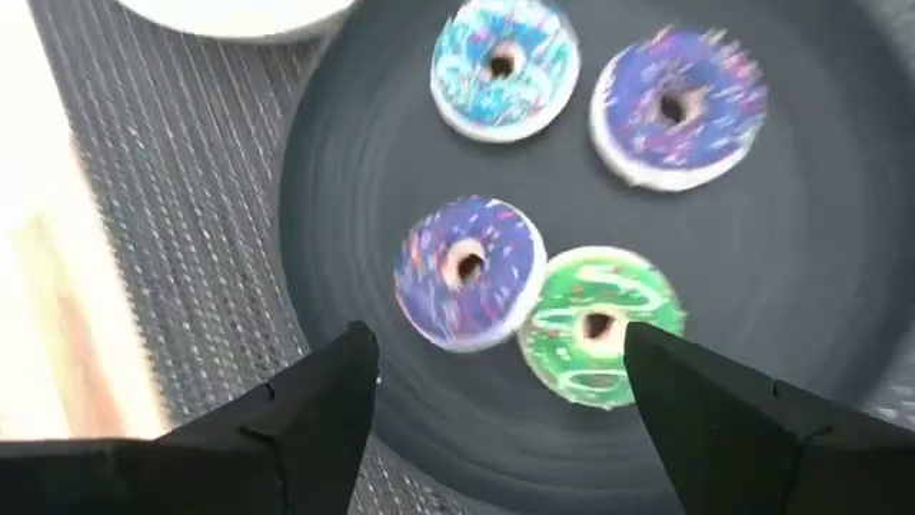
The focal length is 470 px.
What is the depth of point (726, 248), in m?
0.150
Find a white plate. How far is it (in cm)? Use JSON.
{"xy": [243, 20], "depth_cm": 16.9}
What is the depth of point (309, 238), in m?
0.163
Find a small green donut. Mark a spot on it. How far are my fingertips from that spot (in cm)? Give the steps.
Where the fingertips would meet: pixel (504, 340), depth: about 10.9 cm
Small green donut: pixel (608, 291), depth: about 14.2 cm
Ahead = object depth - fingertip depth = 14.2 - 10.9 = 3.3 cm
Right of the fingertips: about 3.5 cm
Down from the fingertips: about -0.9 cm
Distance = sqrt(ahead^2 + right^2 + down^2) = sqrt(3.3^2 + 3.5^2 + (-0.9)^2) = 4.9 cm
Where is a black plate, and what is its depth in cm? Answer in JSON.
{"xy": [779, 245], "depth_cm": 14.5}
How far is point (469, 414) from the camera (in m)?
0.158
